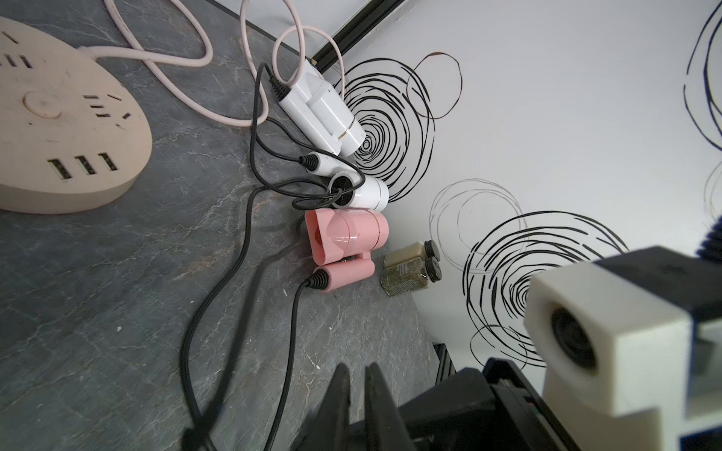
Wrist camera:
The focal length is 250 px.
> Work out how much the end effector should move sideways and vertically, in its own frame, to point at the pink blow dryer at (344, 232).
0.02 m left, 0.07 m down
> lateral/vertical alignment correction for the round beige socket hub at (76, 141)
0.18 m left, 0.06 m up
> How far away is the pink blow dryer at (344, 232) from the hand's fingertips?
Approx. 0.25 m
